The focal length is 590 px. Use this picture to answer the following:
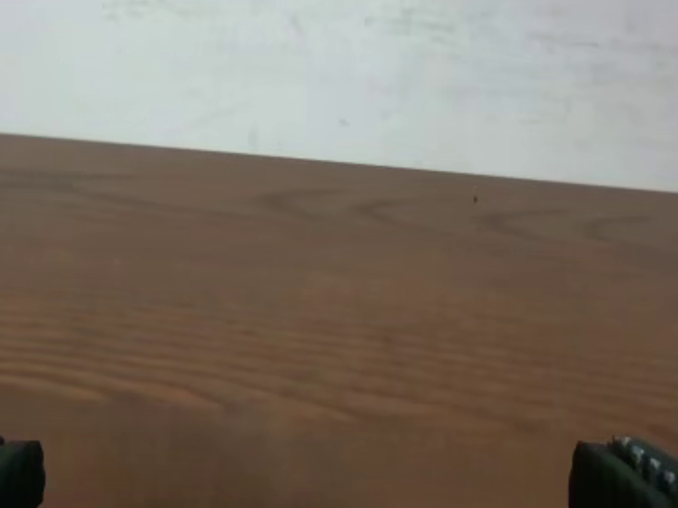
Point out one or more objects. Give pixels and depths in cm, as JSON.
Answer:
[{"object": "white wall", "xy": [454, 48], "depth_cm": 55.3}]

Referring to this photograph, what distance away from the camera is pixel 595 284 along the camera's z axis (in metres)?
0.466

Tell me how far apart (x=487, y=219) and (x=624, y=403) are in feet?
0.735

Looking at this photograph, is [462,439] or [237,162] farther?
[237,162]

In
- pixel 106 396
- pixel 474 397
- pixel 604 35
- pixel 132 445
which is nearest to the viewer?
pixel 132 445

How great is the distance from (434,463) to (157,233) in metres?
0.281

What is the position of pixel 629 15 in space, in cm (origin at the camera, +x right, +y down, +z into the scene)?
(25.9, -21.3, 54.2)

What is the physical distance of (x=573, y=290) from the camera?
0.455 metres

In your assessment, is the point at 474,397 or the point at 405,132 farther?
the point at 405,132

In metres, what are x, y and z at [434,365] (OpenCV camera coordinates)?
(0.059, 0.069, 0.368)

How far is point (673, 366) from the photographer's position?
390mm

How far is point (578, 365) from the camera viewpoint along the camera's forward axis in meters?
0.382

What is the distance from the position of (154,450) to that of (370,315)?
0.558ft

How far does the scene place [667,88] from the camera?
0.575 metres

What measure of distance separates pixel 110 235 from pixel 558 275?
353 millimetres

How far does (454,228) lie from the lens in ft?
1.713

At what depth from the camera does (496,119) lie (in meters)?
0.588

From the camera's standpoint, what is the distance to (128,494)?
0.268 m
